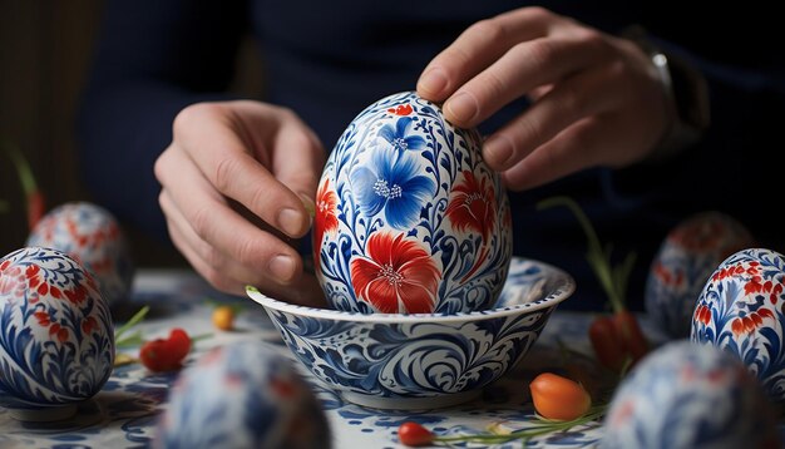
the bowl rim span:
4.7 in
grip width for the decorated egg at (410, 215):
2.8 in
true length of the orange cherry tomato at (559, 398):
0.9 in
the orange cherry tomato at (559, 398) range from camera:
20.2 in
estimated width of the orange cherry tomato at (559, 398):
0.6 in
